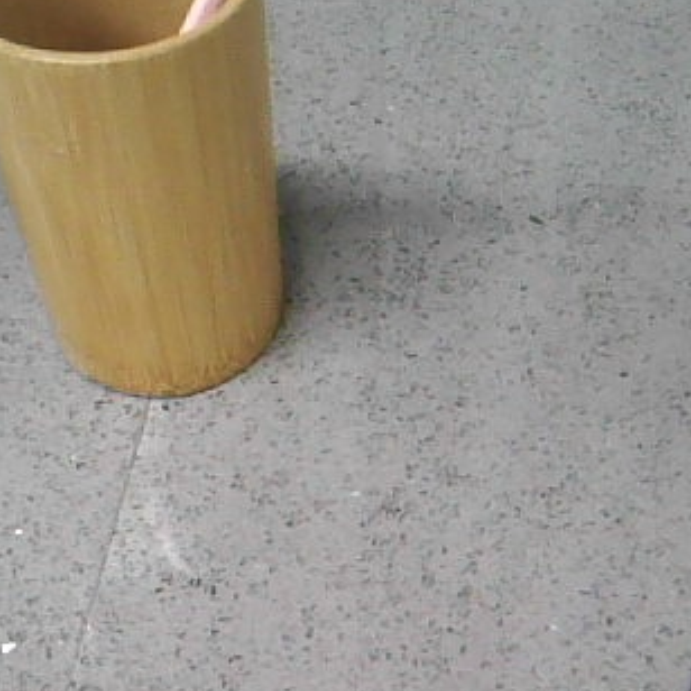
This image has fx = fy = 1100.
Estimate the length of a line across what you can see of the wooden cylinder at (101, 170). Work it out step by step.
True size ≈ 7.5 cm
Endpoints: (6, 177), (272, 160)
Apparent size = √((272 − 6)² + (177 − 160)²) = 267 px
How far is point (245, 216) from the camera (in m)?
0.323
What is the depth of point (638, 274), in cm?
39.0
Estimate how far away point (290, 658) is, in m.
0.316
